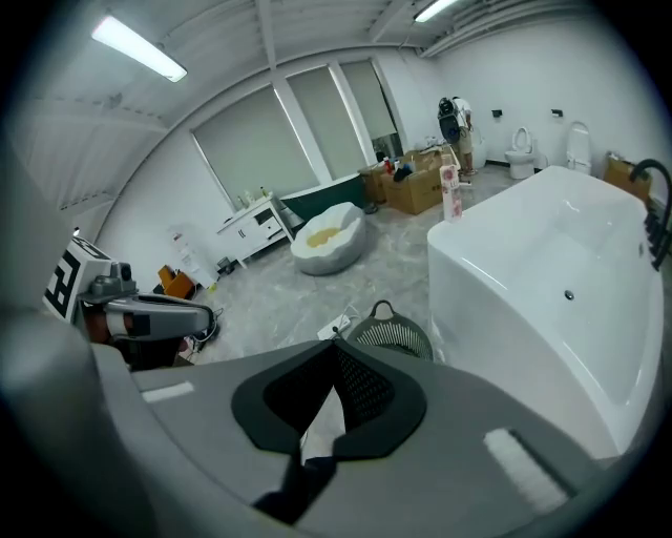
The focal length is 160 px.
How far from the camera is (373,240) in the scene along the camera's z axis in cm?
159.4

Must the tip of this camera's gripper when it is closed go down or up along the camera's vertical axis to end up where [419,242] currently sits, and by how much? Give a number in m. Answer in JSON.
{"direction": "up", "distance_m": 0.238}

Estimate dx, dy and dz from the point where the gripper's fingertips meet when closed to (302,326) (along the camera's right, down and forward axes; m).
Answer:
(-0.242, 0.398, 0.975)

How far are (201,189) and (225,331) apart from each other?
2.323 meters

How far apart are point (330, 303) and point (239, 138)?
2819mm

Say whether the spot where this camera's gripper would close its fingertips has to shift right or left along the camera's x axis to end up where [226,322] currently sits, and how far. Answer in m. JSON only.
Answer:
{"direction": "left", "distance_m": 1.205}

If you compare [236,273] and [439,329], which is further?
[236,273]

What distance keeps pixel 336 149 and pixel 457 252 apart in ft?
9.116

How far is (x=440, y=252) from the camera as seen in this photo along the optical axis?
39.1 centimetres

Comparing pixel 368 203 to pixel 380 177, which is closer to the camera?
pixel 380 177

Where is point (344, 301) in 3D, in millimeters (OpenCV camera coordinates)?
(52, 270, 1122)

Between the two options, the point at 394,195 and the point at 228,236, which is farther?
the point at 228,236

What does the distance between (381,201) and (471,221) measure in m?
1.938

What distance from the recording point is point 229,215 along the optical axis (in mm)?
2355

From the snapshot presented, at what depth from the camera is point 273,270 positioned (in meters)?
1.939

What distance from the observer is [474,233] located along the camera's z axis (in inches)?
15.30

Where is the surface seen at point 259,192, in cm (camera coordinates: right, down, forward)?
(-131.4, -119.5, 240.2)

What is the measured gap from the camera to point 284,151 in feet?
7.185

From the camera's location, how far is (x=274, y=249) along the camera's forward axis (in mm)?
2510

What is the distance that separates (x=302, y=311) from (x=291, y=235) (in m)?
1.504

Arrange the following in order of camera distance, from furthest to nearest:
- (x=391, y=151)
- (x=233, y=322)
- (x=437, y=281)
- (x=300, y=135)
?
1. (x=391, y=151)
2. (x=300, y=135)
3. (x=233, y=322)
4. (x=437, y=281)

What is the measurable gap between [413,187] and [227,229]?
2.488 meters

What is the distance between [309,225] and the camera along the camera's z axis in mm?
1852

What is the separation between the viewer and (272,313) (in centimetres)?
130.7

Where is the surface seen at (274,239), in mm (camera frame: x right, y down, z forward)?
(-961, -373, 2312)

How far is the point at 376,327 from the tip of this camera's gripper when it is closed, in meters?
0.606

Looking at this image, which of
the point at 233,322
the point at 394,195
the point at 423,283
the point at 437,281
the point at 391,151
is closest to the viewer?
the point at 437,281
